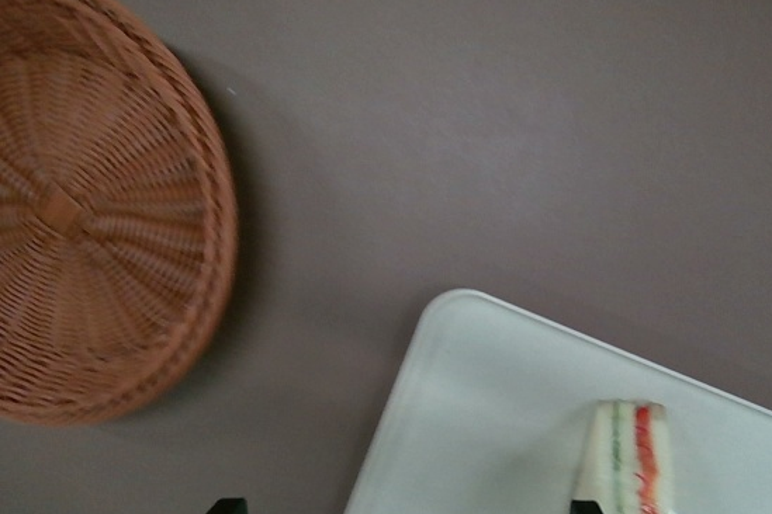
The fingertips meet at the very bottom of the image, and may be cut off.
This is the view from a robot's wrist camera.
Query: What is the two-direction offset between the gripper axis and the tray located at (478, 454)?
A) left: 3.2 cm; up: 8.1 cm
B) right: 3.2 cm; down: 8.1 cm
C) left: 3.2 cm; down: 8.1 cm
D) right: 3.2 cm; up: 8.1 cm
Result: B
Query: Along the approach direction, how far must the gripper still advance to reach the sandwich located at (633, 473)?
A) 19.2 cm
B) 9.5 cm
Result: A
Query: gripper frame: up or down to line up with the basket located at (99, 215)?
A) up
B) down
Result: A
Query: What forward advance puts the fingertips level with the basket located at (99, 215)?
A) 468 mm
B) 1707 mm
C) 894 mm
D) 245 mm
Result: D
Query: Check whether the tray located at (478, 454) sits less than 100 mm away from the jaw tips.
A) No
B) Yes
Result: A
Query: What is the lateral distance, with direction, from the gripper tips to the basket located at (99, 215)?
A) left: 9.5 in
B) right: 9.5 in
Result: A
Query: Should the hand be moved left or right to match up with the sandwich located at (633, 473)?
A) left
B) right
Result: B
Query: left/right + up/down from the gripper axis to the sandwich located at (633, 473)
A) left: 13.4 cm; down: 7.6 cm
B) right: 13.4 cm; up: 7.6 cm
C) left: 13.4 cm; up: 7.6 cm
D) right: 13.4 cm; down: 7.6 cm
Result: D
